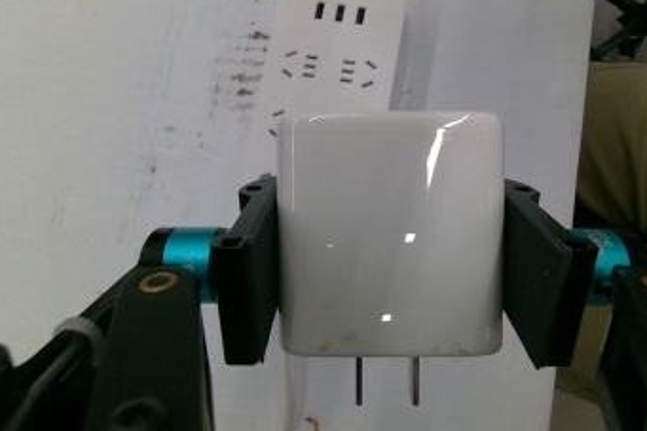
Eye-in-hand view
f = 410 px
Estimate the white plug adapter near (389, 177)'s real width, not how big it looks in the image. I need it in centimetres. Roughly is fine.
5 centimetres wide.
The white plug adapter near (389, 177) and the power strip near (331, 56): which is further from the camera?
The power strip is more distant.
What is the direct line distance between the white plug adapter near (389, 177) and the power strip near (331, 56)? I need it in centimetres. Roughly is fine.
Looks like 20 centimetres.
